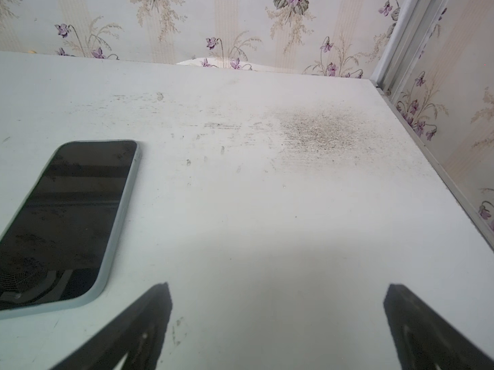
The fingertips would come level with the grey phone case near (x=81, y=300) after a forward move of 3.4 cm.
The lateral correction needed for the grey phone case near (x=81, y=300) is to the left.
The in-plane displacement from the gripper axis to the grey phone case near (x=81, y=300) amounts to 12.5 cm left and 5.2 cm down.
